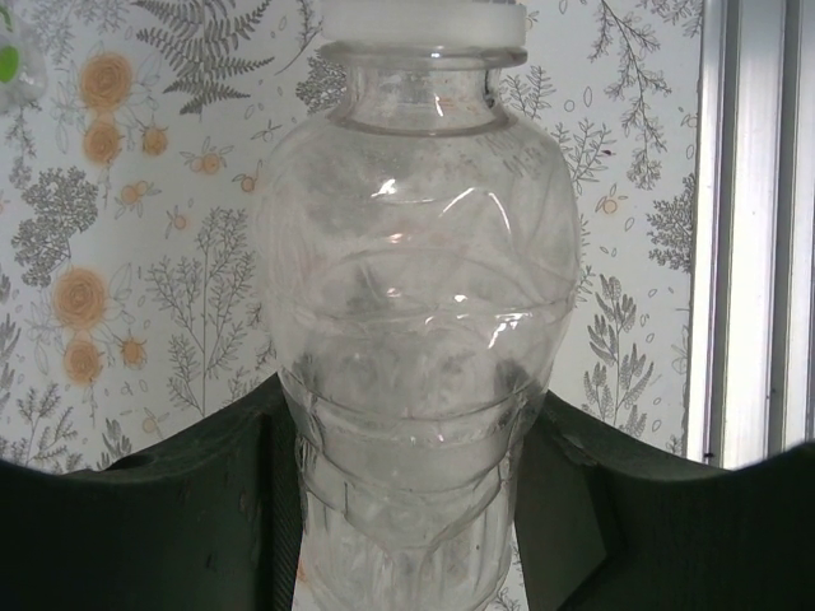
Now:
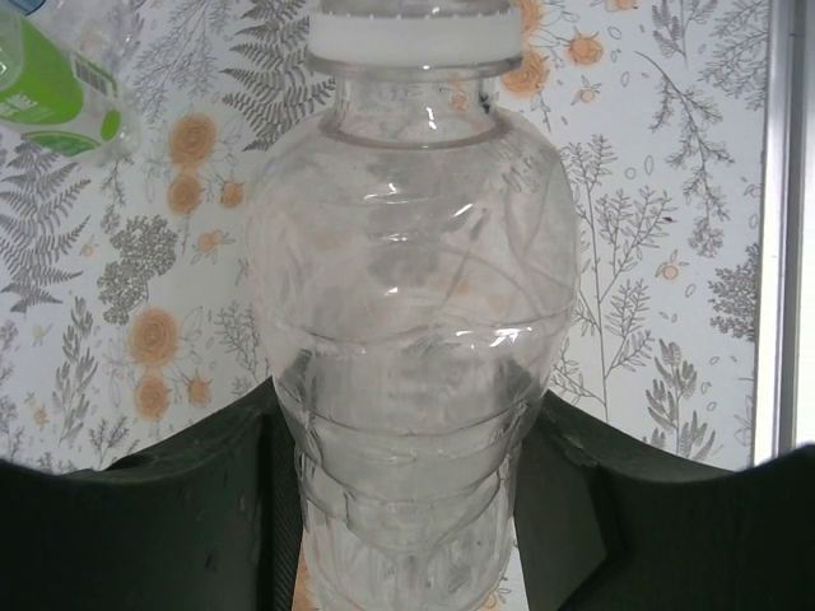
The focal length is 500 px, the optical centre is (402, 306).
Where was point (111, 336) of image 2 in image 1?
[33, 300]
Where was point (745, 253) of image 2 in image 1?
[682, 185]
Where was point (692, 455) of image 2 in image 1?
[632, 387]
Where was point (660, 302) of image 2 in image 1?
[600, 236]
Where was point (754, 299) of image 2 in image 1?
[690, 230]
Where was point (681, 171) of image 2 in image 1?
[620, 102]
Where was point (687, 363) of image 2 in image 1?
[626, 296]
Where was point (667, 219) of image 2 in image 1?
[607, 152]
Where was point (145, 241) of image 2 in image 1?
[62, 195]
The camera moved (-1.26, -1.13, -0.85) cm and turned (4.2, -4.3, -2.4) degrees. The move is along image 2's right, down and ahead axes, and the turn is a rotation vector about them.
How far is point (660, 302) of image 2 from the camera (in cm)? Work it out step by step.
Same point in image 1: (600, 236)
Lens distortion: small
Corrected for the turn = (600, 236) rotated by (-4.2, 4.3, 2.4) degrees = (645, 281)
Disparity in y = 281 - 302 = -21 px
Pixels from centre = 281 - 306 = -25 px
Depth = (focal length * move down - pixels from centre * move ahead) / disparity = (500 * (-1.13) - (-25) * (-0.85)) / (-21) = (-565 - 21.25) / (-21) = -586.25 / (-21) = 27.9 cm
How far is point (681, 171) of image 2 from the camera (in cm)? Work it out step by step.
Same point in image 1: (620, 102)
Lens distortion: small
Corrected for the turn = (620, 102) rotated by (-4.2, 4.3, 2.4) degrees = (668, 147)
Disparity in y = 147 - 171 = -24 px
Pixels from centre = 147 - 306 = -159 px
Depth = (focal length * move down - pixels from centre * move ahead) / disparity = (500 * (-1.13) - (-159) * (-0.85)) / (-24) = (-565 - 135.15) / (-24) = -700.15 / (-24) = 29.2 cm
